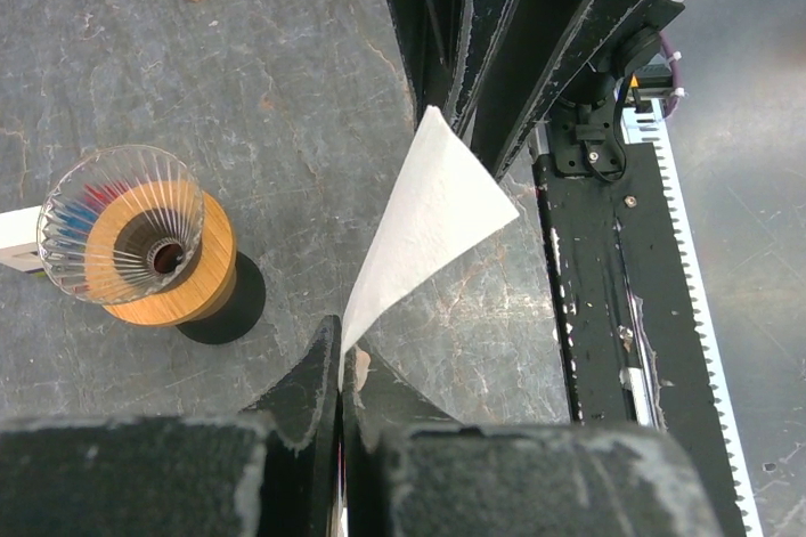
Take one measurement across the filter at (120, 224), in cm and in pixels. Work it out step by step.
Physical size ≈ 9.0 cm
Opposite edges: (97, 153), (144, 295)
Size in pixels = √((144 - 97)² + (295 - 153)²) = 150 px
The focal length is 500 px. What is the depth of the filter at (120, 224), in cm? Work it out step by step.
Distance = focal length × physical size / size in pixels = 500 × 9.0 / 150 = 30.0 cm
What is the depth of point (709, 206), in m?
0.46
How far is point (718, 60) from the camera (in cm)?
50.6
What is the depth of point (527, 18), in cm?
14.0
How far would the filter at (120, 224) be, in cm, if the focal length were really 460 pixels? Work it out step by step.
Distance = focal length × physical size / size in pixels = 460 × 9.0 / 150 = 27.6 cm
